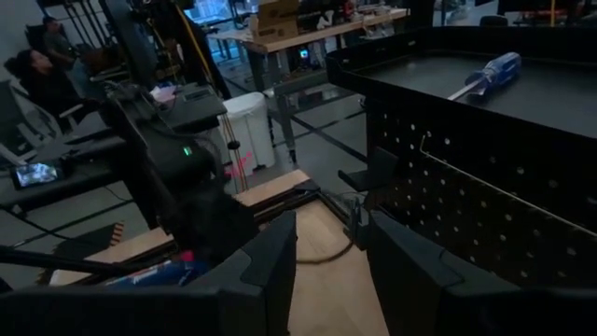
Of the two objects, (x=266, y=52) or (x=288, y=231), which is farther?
(x=266, y=52)

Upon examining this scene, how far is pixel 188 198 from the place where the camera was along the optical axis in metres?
0.371

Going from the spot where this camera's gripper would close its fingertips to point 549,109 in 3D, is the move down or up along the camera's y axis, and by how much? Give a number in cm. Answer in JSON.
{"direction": "up", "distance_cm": 7.1}

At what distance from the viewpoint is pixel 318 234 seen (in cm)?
74.6

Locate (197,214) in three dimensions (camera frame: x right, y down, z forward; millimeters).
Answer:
(-121, 52, 355)

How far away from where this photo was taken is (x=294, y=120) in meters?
3.445

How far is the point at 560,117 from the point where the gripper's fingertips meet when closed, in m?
0.256

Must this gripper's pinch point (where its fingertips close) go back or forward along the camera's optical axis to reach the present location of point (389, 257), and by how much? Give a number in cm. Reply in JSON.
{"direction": "back", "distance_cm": 2.7}

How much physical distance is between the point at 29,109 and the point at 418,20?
390.1 centimetres

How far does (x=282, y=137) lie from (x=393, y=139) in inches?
97.94

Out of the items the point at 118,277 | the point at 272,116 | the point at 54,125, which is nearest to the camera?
the point at 118,277

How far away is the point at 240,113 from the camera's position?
2.328 m

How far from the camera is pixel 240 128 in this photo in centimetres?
238.0

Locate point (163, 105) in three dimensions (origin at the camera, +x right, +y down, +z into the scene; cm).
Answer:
(-56.0, -26.5, 123.9)

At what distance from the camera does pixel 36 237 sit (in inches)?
94.95

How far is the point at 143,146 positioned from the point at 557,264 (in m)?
0.512

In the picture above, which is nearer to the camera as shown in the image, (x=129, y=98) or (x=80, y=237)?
(x=129, y=98)

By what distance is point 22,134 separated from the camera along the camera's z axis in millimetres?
2581

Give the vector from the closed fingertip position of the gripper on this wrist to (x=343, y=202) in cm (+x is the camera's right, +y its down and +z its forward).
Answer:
(10.4, 6.8, 70.9)

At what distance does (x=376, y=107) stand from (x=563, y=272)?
325mm

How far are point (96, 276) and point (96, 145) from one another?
470 mm

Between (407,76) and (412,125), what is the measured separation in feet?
0.246

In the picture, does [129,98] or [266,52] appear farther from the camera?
[266,52]

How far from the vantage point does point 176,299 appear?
0.035m

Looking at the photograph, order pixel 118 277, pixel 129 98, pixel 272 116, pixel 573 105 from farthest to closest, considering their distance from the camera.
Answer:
pixel 272 116, pixel 118 277, pixel 129 98, pixel 573 105

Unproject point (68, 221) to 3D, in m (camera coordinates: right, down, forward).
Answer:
(-2.009, 0.447, 2.606)

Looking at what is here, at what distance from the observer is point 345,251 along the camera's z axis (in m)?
0.685
